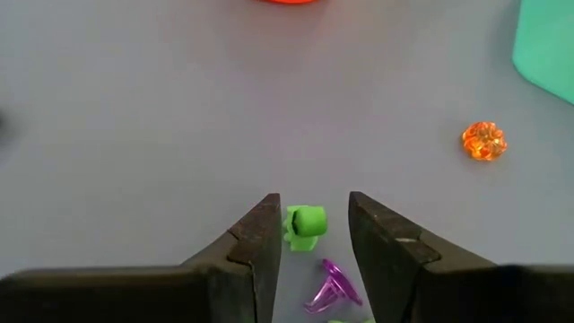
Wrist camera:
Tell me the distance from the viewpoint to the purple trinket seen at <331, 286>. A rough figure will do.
0.13 meters
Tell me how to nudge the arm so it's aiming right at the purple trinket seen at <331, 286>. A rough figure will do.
Right 0.01 meters / down 0.04 meters
